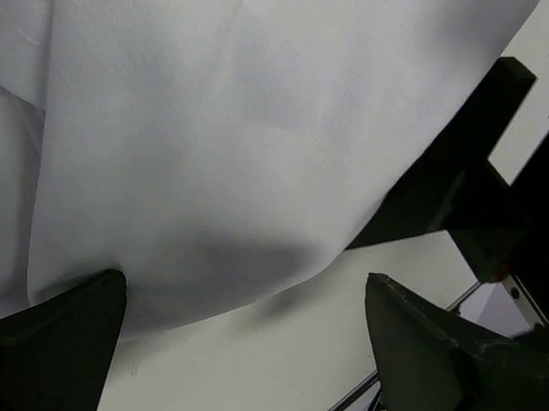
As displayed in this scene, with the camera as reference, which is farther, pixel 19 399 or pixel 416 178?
pixel 416 178

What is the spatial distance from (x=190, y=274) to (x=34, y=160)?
68mm

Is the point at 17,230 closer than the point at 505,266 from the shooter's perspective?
Yes

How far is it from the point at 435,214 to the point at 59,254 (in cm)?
18.9

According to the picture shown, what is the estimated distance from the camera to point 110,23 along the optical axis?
103 millimetres

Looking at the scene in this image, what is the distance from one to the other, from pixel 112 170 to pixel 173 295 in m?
0.060

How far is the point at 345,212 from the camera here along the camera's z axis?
0.180 metres

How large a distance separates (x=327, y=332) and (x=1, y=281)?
23.8cm

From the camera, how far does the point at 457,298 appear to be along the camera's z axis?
1.963ft

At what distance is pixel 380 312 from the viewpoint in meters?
0.128

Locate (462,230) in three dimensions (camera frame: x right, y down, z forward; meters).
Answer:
(0.107, 0.014, 0.252)

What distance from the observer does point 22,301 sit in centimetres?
12.9

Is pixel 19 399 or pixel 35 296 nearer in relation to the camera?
pixel 19 399

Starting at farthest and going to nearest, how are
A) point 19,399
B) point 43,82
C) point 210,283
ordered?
point 210,283
point 43,82
point 19,399

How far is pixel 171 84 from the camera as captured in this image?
0.119m

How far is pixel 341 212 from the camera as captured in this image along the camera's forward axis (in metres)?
0.179

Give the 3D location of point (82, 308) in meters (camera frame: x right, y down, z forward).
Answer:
(-0.052, 0.028, 0.113)

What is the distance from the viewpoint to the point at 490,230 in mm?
230

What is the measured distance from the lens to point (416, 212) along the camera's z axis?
23.2 cm

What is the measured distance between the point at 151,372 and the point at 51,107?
131 mm

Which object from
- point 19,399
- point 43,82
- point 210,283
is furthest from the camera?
point 210,283

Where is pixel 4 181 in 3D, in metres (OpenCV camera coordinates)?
(-0.071, -0.006, 0.111)

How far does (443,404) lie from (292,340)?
20.4cm
